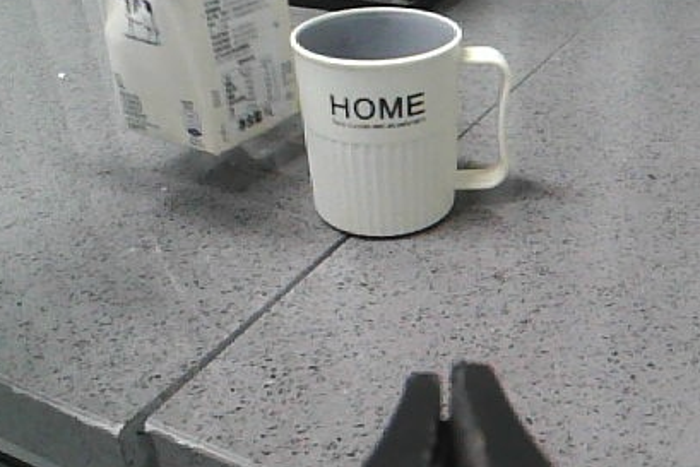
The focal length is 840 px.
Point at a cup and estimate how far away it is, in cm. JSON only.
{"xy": [379, 69], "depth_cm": 37.4}
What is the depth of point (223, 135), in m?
0.430
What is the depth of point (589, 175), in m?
0.480
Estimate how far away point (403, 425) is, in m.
0.095
